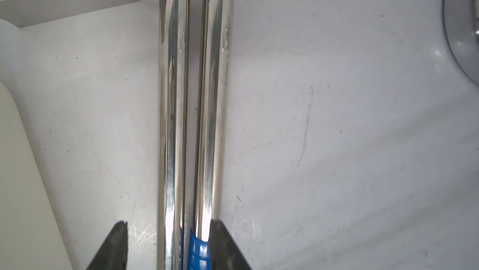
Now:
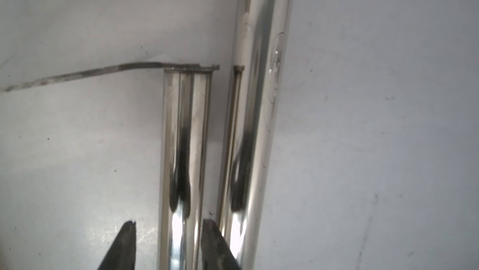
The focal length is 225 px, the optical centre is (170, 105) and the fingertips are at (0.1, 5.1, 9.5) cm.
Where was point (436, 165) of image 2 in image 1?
[350, 63]
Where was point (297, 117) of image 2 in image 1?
[252, 32]
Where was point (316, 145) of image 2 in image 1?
[266, 52]
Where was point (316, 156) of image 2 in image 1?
[267, 60]
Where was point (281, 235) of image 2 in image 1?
[248, 123]
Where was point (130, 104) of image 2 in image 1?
[136, 28]
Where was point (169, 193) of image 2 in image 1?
[165, 93]
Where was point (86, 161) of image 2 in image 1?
[104, 73]
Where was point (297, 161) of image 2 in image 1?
[255, 65]
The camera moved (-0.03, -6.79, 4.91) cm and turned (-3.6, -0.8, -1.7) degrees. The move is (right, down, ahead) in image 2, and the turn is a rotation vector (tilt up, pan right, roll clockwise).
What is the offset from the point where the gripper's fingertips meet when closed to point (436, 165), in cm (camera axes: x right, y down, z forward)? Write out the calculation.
In image 1: (350, 63)
Lens distortion: small
Without the rotation = (350, 63) rotated by (3.6, 0.8, 1.7) degrees = (359, 53)
Disparity in y = 53 − 165 = -112 px
Pixels from centre = 53 − 105 = -52 px
Depth = (focal length × move down − pixels from centre × move ahead) / disparity = (225 × (-6.79) − (-52) × 4.91) / (-112) = (-1527.75 − (-255.32)) / (-112) = -1272.43 / (-112) = 11.4 cm
Right of the camera ≈ 13.5 cm
Down from the camera ≈ 2.8 cm
Offset = (right, down, depth) − fingertips = (13.5, 2.8, 11.4) − (0.1, 5.1, 9.5) = (13.4, -2.3, 1.9) cm
Between the fingers? no
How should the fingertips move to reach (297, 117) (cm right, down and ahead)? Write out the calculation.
In image 1: (252, 32)
Lens distortion: small, but non-square pixels can throw off triangulation
Depth ≈ 12.3 cm
Right of the camera = (x − centre x) × depth / focal length = (297 − 170) × 12.3 / 225 = 6.9 cm
Down from the camera = (y − centre y) × depth / focal length = (117 − 105) × 12.3 / 225 = 0.7 cm
Offset = (right, down, depth) − fingertips = (6.9, 0.7, 12.3) − (0.1, 5.1, 9.5) = (6.8, -4.4, 2.8) cm
Between the fingers? no
